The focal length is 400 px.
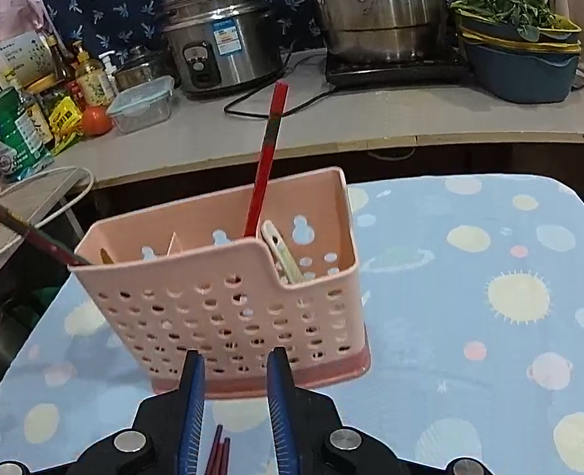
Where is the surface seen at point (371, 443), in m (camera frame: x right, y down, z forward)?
(0.017, 0.041, 0.074)

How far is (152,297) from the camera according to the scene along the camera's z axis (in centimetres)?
24.5

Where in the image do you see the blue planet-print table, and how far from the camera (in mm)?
[526, 347], 281 mm

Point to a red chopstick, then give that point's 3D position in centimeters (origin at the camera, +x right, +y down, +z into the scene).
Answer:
(265, 158), at (-1.6, -5.0, 25.3)

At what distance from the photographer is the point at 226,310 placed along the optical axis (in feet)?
0.819

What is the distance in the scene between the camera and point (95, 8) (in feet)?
3.261

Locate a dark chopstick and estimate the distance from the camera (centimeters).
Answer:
(30, 232), 21.3 centimeters

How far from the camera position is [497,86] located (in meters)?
0.605

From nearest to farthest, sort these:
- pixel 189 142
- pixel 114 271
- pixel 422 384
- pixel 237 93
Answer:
1. pixel 114 271
2. pixel 422 384
3. pixel 189 142
4. pixel 237 93

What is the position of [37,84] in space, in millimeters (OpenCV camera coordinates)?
(-703, -456, 930)

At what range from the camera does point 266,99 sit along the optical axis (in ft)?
2.573

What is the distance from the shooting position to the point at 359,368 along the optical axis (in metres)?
0.298

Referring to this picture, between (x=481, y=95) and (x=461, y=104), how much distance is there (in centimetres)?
6.9

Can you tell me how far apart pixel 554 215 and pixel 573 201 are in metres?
0.054

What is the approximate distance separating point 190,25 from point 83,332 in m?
0.657

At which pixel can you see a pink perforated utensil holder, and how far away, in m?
(232, 296), 0.242 m

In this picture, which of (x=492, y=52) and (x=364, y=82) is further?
(x=364, y=82)

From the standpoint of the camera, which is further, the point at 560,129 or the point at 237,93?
the point at 237,93

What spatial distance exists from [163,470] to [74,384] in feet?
1.133

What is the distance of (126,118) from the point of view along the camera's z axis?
0.786m

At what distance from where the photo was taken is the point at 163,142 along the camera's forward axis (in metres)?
0.716
